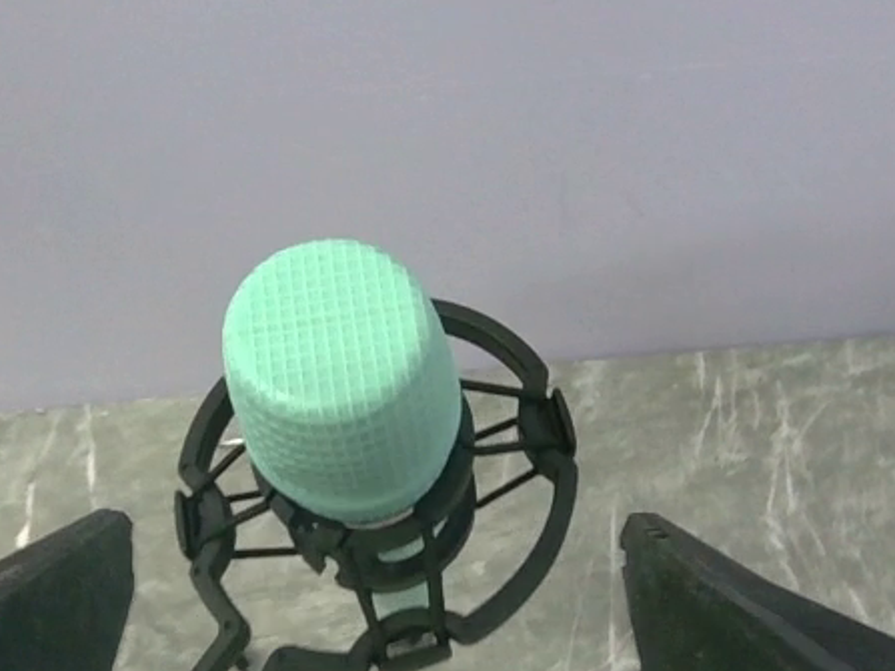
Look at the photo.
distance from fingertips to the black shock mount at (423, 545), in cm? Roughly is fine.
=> approx. 5 centimetres
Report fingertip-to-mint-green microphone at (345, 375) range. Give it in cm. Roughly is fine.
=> approx. 3 centimetres
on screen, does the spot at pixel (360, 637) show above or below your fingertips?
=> below
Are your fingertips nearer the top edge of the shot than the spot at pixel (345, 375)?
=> no
